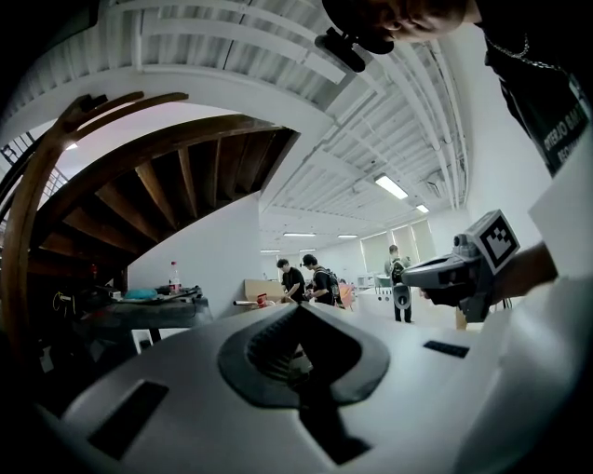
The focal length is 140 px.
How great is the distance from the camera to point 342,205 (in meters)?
3.44

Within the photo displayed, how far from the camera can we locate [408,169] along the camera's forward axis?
1.99 meters

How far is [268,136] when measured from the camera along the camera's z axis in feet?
3.74

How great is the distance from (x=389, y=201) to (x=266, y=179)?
3273 millimetres

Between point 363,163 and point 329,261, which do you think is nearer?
point 363,163

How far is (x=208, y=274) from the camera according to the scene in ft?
5.20

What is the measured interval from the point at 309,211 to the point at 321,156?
2.04 metres

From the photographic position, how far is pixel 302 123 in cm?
99.8

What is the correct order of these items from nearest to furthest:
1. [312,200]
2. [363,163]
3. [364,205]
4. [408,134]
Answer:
[408,134] → [363,163] → [312,200] → [364,205]

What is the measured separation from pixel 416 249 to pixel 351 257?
2841mm

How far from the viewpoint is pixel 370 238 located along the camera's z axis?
236.22 inches

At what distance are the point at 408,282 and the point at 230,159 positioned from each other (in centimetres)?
150.8

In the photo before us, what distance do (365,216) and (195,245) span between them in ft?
15.27

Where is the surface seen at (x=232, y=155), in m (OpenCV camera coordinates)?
(-0.592, -0.756, 1.112)

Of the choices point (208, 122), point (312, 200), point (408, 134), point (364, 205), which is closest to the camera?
point (208, 122)

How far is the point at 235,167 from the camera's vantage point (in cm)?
127.7

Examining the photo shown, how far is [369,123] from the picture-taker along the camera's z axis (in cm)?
117.5

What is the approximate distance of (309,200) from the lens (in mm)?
3050

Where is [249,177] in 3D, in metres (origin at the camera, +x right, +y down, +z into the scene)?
(-0.622, -0.781, 1.694)

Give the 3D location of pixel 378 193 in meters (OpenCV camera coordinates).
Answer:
(1.903, -1.016, 2.898)

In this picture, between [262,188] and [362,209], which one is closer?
[262,188]

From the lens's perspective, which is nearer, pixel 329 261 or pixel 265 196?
pixel 265 196

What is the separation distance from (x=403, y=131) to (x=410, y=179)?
4.787 feet
